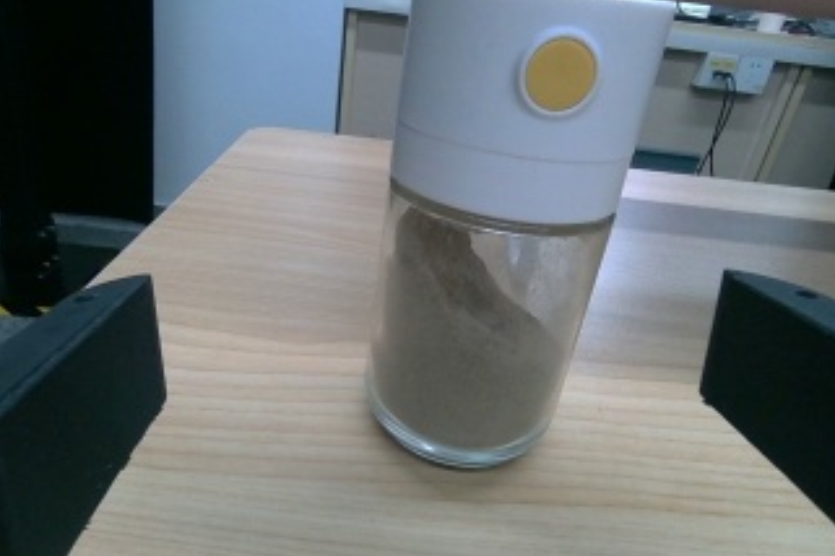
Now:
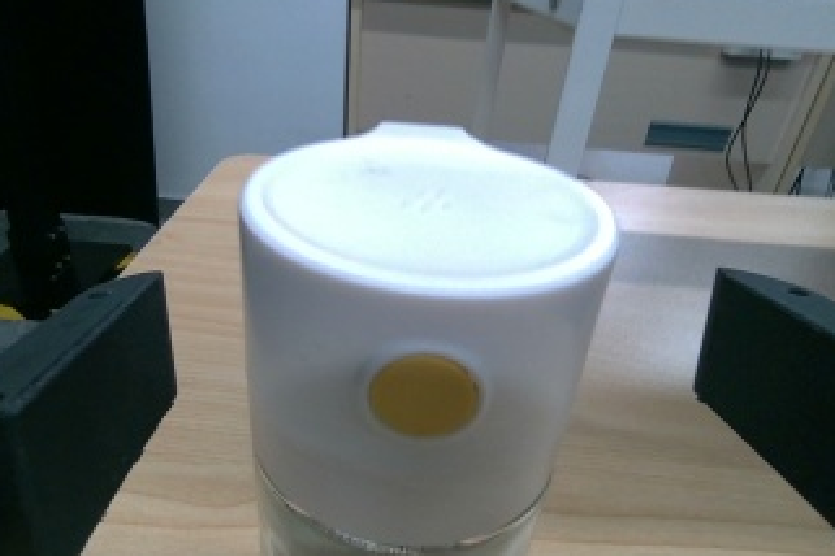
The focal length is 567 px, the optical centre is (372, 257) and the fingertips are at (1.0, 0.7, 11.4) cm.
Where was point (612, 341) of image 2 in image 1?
[618, 265]
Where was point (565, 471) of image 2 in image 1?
[587, 336]
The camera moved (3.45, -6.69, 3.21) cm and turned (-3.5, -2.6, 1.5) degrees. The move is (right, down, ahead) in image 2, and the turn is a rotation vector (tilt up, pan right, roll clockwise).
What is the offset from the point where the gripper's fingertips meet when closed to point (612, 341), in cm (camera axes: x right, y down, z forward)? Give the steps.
In image 1: (618, 265)
Lens distortion: small
With the camera's turn undone = (618, 265) rotated by (3.5, 2.6, -1.5) degrees = (649, 223)
Disparity in y = 223 - 341 = -118 px
Pixels from centre = 223 - 257 = -34 px
Depth = (focal length · move down - pixels from centre · move ahead) / disparity = (567 · (-6.69) - (-34) · 3.21) / (-118) = (-3793.23 - (-109.14)) / (-118) = -3684.09 / (-118) = 31.2 cm
Right of the camera = (x - centre x) · depth / focal length = (612 - 372) · 31.2 / 567 = 13.2 cm
Down from the camera = (y - centre y) · depth / focal length = (341 - 257) · 31.2 / 567 = 4.6 cm
From the fingertips = (right, down, depth) - fingertips = (13.2, 4.6, 31.2) - (1.0, 0.7, 11.4) = (12.2, 3.9, 19.8) cm
If I closed now, would that point be between the fingertips? no
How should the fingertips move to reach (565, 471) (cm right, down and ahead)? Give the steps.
In image 1: (587, 336)
Lens distortion: small
With the camera's turn undone = (587, 336) rotated by (3.5, 2.6, -1.5) degrees = (617, 296)
Disparity in y = 296 - 471 = -175 px
Pixels from centre = 296 - 257 = 39 px
Depth = (focal length · move down - pixels from centre · move ahead) / disparity = (567 · (-6.69) - 39 · 3.21) / (-175) = (-3793.23 - 125.19) / (-175) = -3918.42 / (-175) = 22.4 cm
Right of the camera = (x - centre x) · depth / focal length = (565 - 372) · 22.4 / 567 = 7.6 cm
Down from the camera = (y - centre y) · depth / focal length = (471 - 257) · 22.4 / 567 = 8.5 cm
From the fingertips = (right, down, depth) - fingertips = (7.6, 8.5, 22.4) - (1.0, 0.7, 11.4) = (6.6, 7.8, 11.0) cm
If I closed now, would that point be between the fingertips? no
